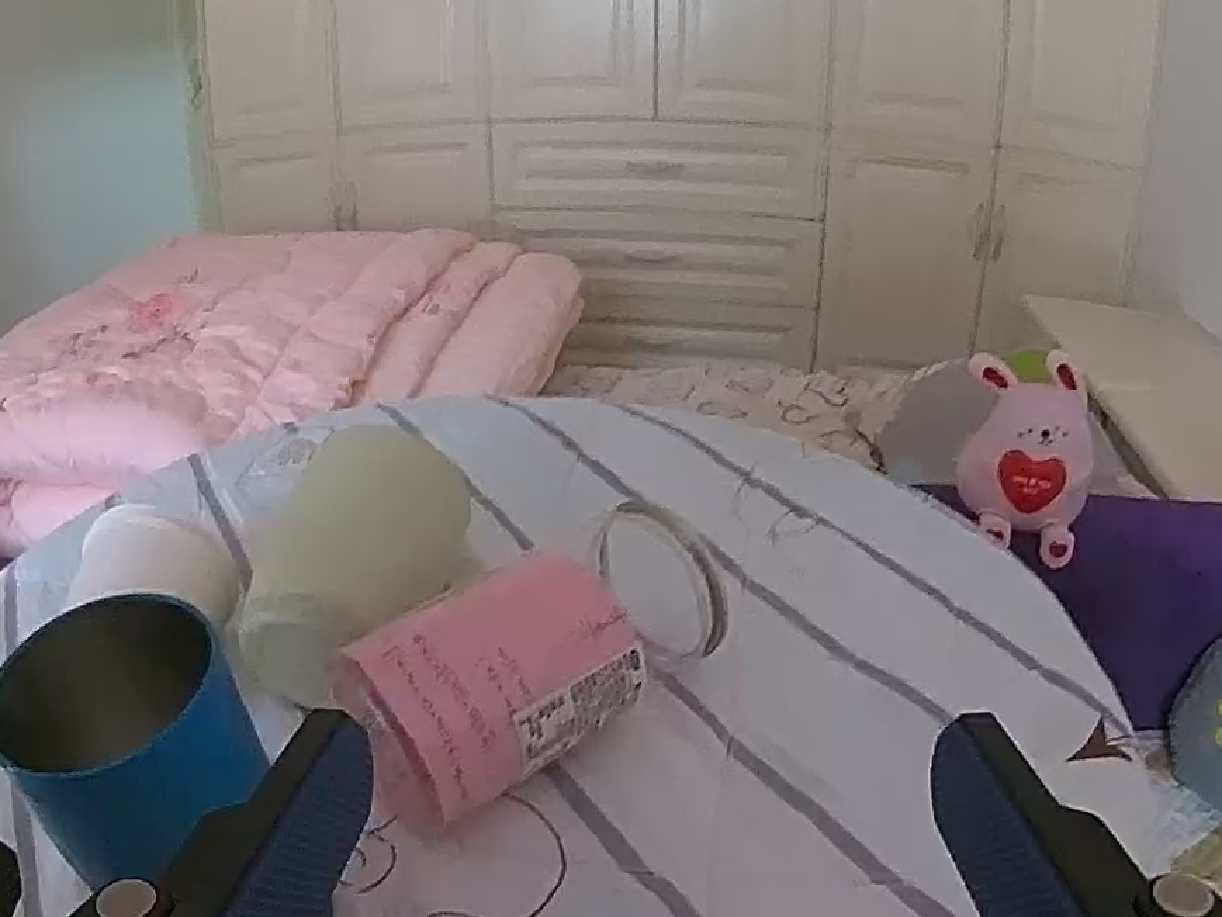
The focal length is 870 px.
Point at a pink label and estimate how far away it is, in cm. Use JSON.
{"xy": [471, 692], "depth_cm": 24.8}
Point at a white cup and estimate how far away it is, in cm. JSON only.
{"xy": [137, 546], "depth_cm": 29.6}
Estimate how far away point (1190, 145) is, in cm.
147.8
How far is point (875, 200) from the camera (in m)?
1.87
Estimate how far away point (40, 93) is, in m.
2.12
